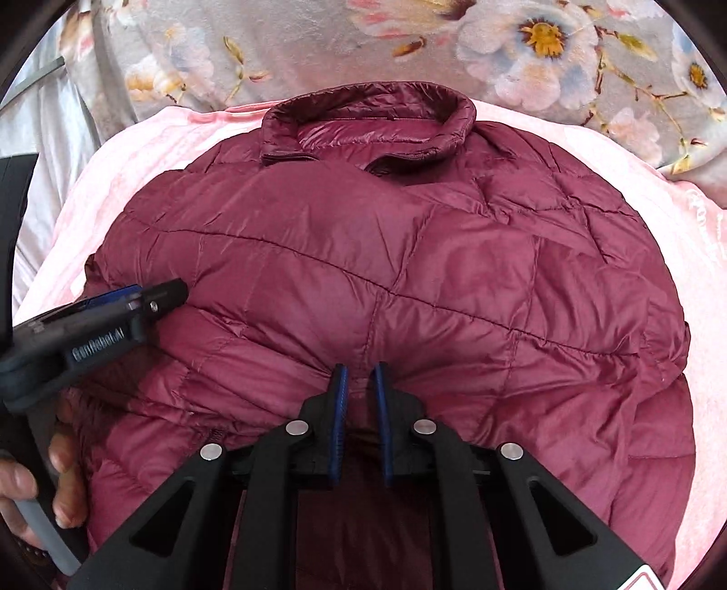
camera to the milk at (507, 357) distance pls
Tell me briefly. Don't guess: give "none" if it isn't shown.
none

